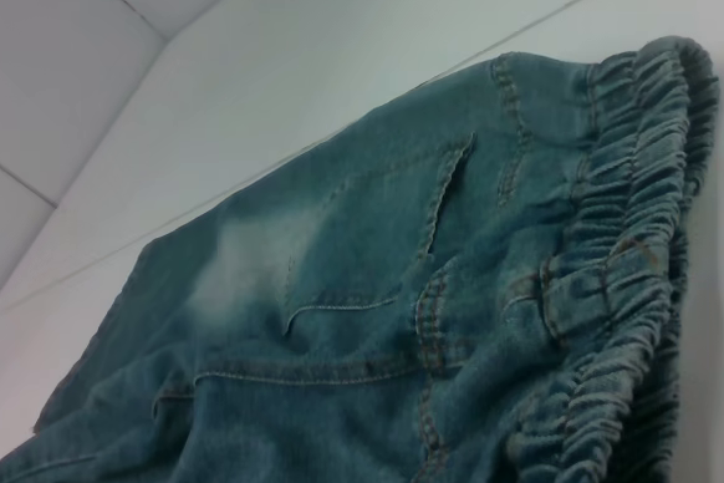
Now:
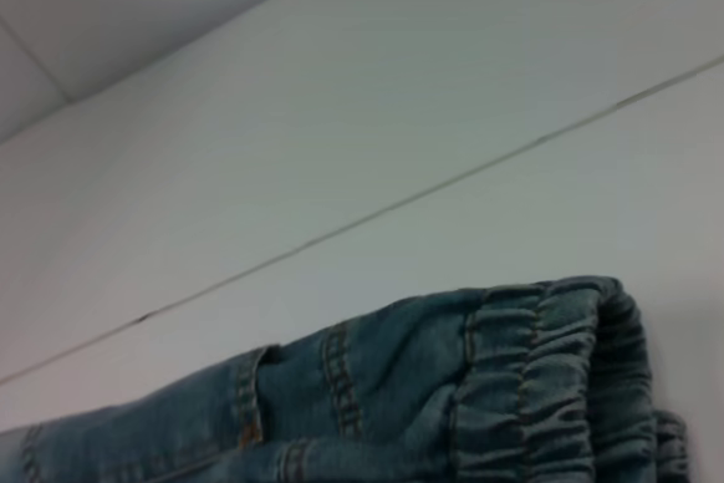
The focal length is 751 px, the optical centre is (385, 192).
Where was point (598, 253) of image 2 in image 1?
out of view
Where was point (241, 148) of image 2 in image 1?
out of view
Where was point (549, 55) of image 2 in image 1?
out of view
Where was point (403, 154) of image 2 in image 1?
out of view
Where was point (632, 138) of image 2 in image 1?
out of view
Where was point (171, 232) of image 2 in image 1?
[428, 15]
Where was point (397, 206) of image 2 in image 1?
out of view
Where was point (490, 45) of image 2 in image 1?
out of view
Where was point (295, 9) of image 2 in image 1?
out of view
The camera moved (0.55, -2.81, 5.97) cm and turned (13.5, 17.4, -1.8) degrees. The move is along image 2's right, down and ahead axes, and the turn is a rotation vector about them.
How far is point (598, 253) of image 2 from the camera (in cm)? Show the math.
Same point in image 1: out of view, so can't triangulate
Depth ≈ 30.5 cm
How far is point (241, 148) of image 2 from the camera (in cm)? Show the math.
Same point in image 1: out of view, so can't triangulate
Depth ≈ 59.5 cm
